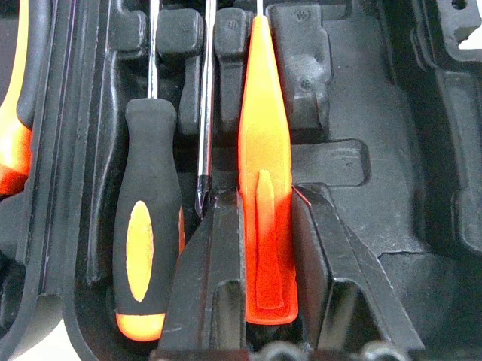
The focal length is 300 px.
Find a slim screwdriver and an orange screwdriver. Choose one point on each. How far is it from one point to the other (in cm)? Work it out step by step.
Slim screwdriver: pixel (149, 219), depth: about 9.6 cm
Orange screwdriver: pixel (263, 142), depth: about 9.7 cm
Gap in the image plane: about 4.5 cm
Depth gap = 9.7 - 9.6 = 0.1 cm
Total distance = sqrt(gap in the image plane^2 + depth gap^2) = sqrt(4.5^2 + 0.1^2) = 4.5 cm
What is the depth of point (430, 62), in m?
0.103
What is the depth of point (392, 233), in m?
0.108
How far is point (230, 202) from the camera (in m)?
0.084
